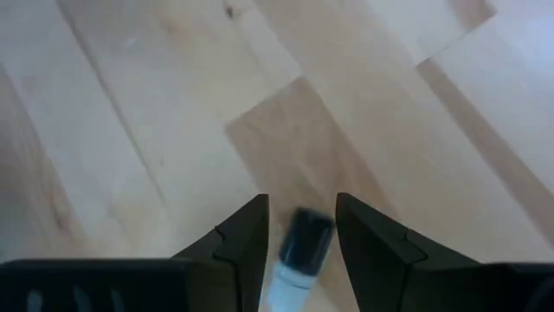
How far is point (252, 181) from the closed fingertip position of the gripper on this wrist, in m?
0.03

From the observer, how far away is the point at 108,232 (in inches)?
5.51

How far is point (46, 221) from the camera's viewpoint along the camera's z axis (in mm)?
145

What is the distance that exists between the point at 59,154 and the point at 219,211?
94mm

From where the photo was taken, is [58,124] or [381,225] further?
[58,124]

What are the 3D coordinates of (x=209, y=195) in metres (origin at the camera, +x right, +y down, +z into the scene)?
(-0.034, 0.018, 0.136)

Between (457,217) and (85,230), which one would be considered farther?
(85,230)

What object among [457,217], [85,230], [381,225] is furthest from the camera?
[85,230]

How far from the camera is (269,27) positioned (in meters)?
0.14

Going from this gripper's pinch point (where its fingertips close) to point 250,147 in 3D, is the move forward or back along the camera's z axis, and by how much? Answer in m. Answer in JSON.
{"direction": "forward", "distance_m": 0.026}

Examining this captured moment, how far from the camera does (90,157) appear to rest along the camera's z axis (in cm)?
14.6

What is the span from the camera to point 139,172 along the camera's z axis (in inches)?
5.56

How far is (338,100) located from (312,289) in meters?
0.09

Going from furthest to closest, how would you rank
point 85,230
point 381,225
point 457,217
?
point 85,230 → point 457,217 → point 381,225

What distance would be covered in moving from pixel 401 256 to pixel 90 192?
0.489 feet

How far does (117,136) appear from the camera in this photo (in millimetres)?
145

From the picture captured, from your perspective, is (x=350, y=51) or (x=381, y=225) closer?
(x=381, y=225)

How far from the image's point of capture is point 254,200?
9.9cm

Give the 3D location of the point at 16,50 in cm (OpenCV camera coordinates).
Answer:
(-14.9, -6.1, 15.8)

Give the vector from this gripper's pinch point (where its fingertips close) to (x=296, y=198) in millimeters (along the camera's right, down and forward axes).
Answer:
(-2, -1, 21)

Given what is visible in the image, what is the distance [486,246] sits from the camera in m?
0.12

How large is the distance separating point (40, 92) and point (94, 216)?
77 millimetres

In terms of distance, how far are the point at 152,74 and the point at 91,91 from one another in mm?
36

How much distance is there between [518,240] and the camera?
4.61 inches

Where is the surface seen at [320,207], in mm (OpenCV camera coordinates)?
(19, 22, 129)

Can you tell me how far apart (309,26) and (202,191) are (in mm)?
97

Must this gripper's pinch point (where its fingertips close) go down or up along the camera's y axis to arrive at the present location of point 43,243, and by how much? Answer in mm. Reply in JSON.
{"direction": "down", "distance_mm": 25}
